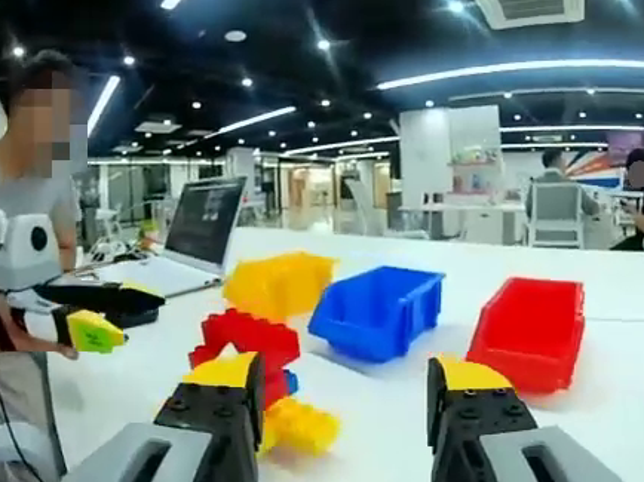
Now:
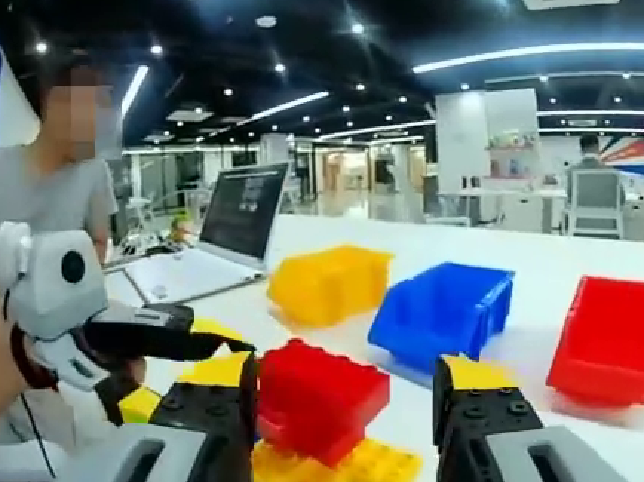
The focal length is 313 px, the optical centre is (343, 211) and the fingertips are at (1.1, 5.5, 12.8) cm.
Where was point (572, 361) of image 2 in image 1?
[489, 349]
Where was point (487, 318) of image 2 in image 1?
[412, 311]
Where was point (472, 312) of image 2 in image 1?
[396, 305]
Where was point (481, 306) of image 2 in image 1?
[404, 300]
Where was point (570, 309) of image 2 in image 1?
[492, 305]
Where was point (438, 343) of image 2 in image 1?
[372, 334]
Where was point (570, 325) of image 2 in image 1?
[490, 319]
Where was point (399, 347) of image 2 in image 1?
[337, 338]
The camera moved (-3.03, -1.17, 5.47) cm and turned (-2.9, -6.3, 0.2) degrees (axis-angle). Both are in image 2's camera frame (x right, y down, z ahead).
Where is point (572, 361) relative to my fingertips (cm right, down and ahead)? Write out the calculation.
In image 1: (489, 349)
Lens distortion: too large to triangulate
Estimated depth: about 19.7 cm
Right of the camera: about 20.1 cm
Down from the camera: about 13.2 cm
From the fingertips = (right, down, depth) - fingertips = (20.1, 13.2, 19.7) - (1.1, 5.5, 12.8) = (19.0, 7.7, 6.9) cm
If I closed now, would that point be between the fingertips? no
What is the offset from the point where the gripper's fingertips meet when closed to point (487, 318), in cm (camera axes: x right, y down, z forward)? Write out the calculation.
In image 1: (412, 311)
Lens distortion: too large to triangulate
Estimated depth: about 28.7 cm
Right of the camera: about 14.9 cm
Down from the camera: about 11.1 cm
From the fingertips = (right, down, depth) - fingertips = (14.9, 11.1, 28.7) - (1.1, 5.5, 12.8) = (13.8, 5.6, 15.9) cm
If I closed now, would that point be between the fingertips? no
